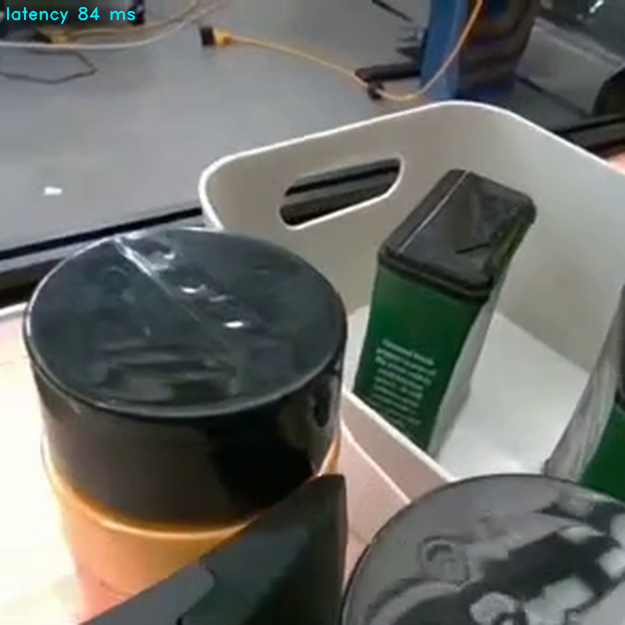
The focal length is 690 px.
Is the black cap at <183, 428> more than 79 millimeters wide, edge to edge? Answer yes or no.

No

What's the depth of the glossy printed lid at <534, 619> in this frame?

About 78 millimeters

